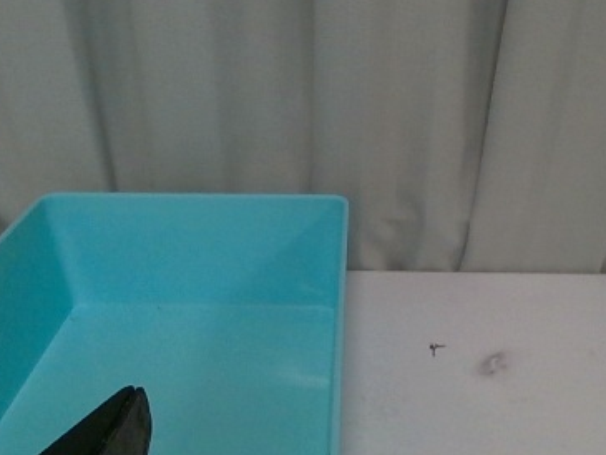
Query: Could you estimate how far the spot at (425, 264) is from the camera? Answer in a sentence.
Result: The distance from the camera to the spot at (425, 264) is 60.1 cm.
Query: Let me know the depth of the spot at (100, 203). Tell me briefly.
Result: The spot at (100, 203) is at a depth of 52.5 cm.
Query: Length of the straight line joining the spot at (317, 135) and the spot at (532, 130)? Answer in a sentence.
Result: The vector from the spot at (317, 135) to the spot at (532, 130) has a length of 16.8 cm.
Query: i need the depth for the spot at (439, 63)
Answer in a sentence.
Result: From the viewpoint of this photo, the spot at (439, 63) is 48.8 cm away.
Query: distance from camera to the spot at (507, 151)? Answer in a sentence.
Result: The z-distance from the camera to the spot at (507, 151) is 52.2 cm.
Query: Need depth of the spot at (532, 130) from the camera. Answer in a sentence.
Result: Along the camera's viewing axis, the spot at (532, 130) is 51.0 cm out.
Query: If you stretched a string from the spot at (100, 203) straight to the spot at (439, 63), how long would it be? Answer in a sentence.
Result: The distance of the spot at (100, 203) from the spot at (439, 63) is about 27.9 cm.
